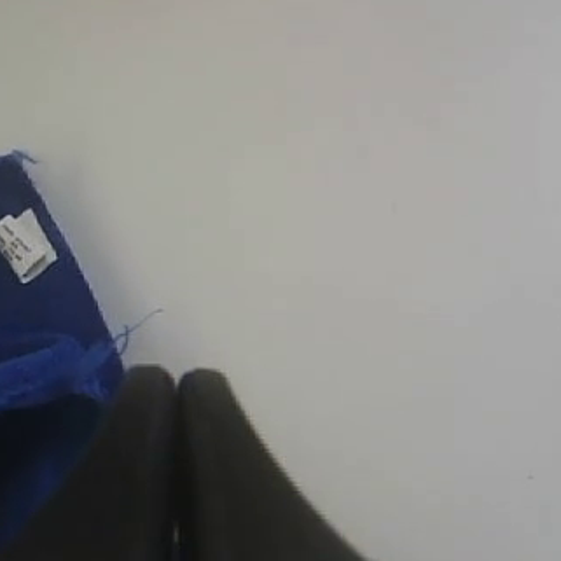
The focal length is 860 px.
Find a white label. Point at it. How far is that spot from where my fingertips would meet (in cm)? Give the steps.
Where the fingertips would meet: at (168, 438), depth ≈ 12.0 cm
White label: at (21, 242), depth ≈ 33.8 cm
Ahead = object depth − fingertip depth = 33.8 − 12.0 = 21.8 cm
Right of the fingertips ≈ -5.8 cm
Down from the fingertips ≈ -1.9 cm
Distance = √(ahead² + right² + down²) = √(21.8² + (-5.8)² + (-1.9)²) = 22.6 cm
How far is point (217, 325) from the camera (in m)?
0.326
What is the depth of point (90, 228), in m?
0.355
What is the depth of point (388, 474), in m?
0.291
